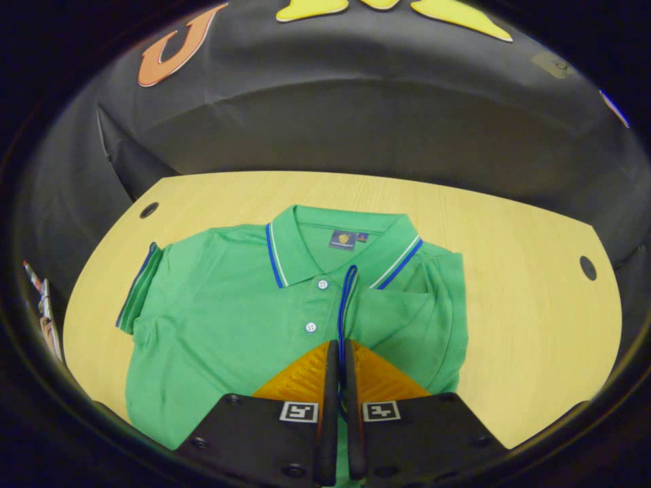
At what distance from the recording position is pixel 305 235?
0.256m

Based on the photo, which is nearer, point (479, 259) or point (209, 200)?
point (479, 259)

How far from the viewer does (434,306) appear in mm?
168

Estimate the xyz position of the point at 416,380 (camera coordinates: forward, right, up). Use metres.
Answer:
(0.122, 0.067, -0.116)

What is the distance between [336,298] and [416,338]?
82mm

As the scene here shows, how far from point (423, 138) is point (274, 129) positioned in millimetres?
237

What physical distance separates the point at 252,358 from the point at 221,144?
0.413 meters

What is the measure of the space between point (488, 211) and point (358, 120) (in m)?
0.251

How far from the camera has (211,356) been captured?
162 millimetres

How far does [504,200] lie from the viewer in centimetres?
27.8

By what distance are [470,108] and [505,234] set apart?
0.208 m

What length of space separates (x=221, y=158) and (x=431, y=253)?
0.431 metres

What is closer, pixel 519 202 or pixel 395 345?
pixel 395 345

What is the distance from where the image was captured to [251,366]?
0.512 feet

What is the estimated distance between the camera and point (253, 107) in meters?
0.277

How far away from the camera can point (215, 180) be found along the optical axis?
0.397m

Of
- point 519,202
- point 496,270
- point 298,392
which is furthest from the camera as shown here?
point 519,202

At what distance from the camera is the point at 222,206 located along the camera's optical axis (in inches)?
12.85

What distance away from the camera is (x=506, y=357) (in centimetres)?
12.1

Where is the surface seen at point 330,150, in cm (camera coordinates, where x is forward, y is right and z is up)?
(32.9, 0.7, 17.4)

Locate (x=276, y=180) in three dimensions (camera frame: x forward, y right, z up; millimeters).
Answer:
(362, -87, 126)

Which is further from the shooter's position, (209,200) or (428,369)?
(209,200)

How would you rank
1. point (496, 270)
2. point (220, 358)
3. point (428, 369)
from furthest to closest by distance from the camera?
1. point (496, 270)
2. point (220, 358)
3. point (428, 369)
